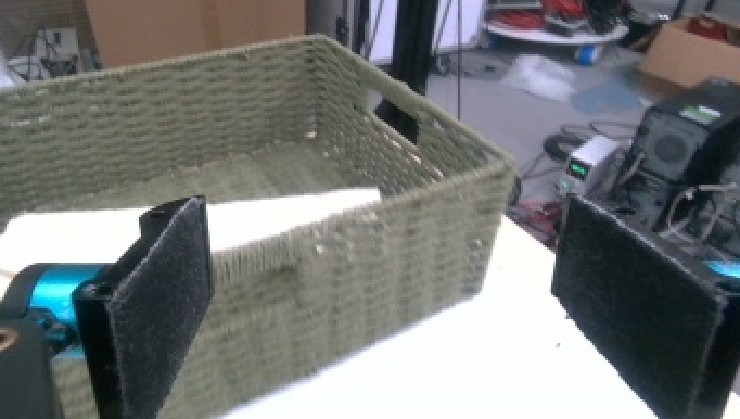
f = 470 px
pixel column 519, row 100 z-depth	222.7 cm
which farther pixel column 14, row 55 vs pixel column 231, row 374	Pixel column 14, row 55
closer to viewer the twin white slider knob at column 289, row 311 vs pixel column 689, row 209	No twin white slider knob in view
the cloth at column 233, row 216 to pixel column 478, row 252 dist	19.8 cm
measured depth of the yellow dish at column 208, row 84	Yellow dish not found
